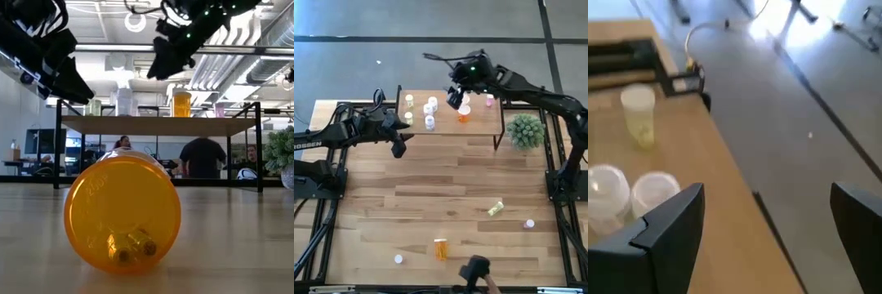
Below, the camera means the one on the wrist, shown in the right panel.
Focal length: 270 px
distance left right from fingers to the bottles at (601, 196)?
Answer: Best guess: 10.2 cm left.
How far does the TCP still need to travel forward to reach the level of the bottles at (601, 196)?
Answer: Around 4.8 cm to go.
